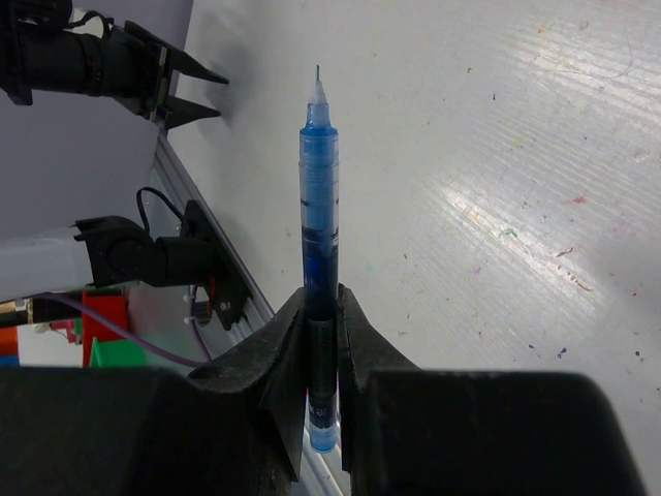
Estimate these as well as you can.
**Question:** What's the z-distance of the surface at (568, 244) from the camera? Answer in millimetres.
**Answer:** Looking through the camera, the surface at (568, 244) is about 206 mm away.

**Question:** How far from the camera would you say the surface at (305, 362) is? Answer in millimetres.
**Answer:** From the look of it, the surface at (305, 362) is 117 mm from the camera.

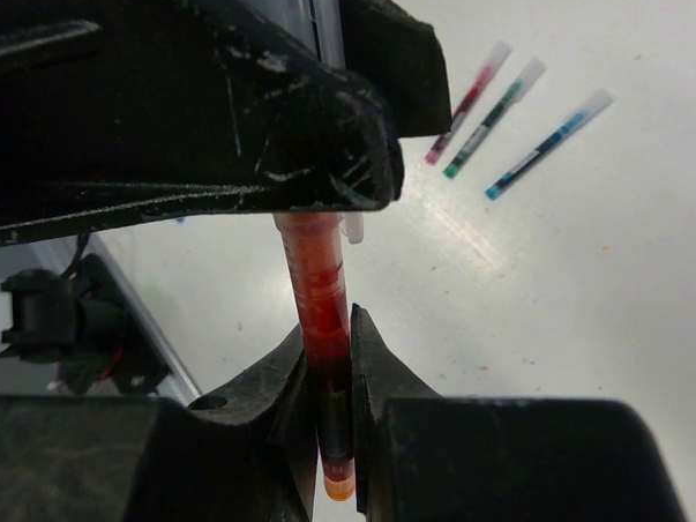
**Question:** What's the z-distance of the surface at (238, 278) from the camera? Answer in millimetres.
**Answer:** Looking through the camera, the surface at (238, 278) is about 517 mm away.

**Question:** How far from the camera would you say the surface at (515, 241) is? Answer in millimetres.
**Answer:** From the look of it, the surface at (515, 241) is 421 mm from the camera.

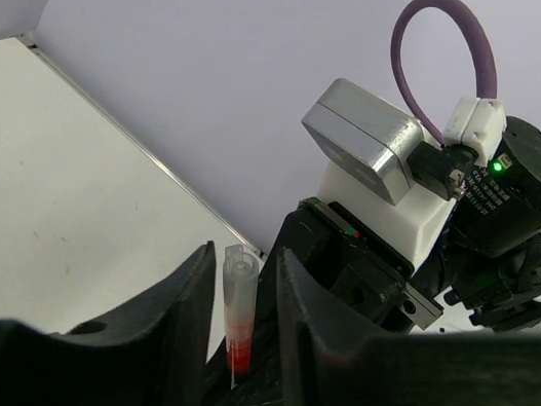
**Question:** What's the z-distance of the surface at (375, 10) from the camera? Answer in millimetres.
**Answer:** Looking through the camera, the surface at (375, 10) is about 630 mm away.

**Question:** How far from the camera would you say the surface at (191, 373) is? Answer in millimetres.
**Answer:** From the look of it, the surface at (191, 373) is 97 mm from the camera.

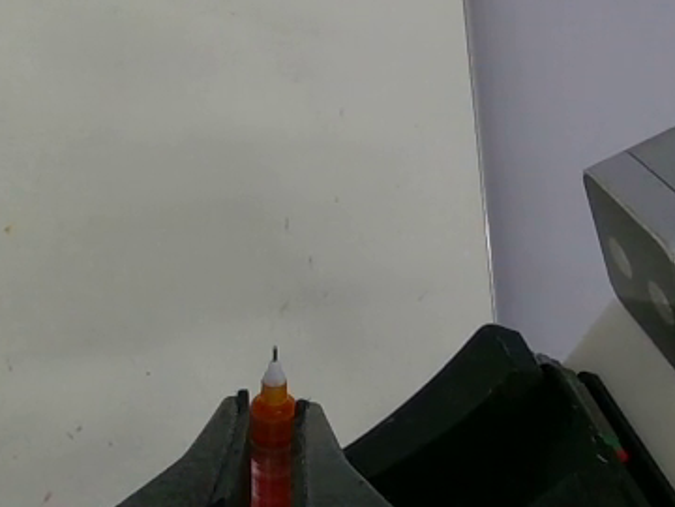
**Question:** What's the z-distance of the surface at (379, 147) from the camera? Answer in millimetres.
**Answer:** Looking through the camera, the surface at (379, 147) is about 657 mm away.

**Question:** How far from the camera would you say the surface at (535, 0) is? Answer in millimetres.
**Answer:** From the look of it, the surface at (535, 0) is 803 mm from the camera.

